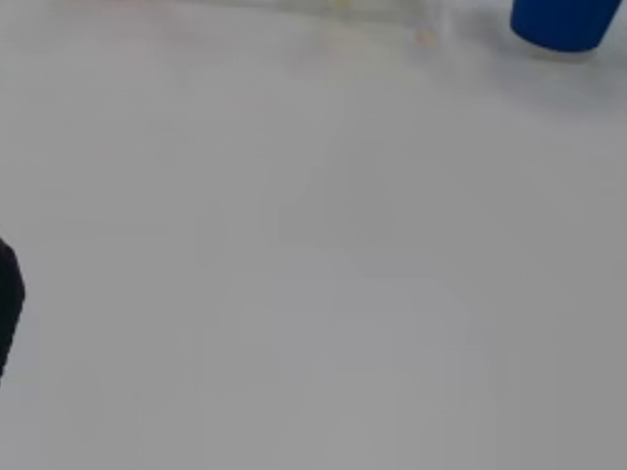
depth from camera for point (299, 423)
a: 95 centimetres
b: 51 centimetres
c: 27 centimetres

c

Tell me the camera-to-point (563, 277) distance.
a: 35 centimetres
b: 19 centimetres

a

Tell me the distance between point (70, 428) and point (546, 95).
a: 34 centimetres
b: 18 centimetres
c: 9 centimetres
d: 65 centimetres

a

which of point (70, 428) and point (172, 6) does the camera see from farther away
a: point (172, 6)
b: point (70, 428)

a

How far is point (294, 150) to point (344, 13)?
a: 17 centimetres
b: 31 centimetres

a

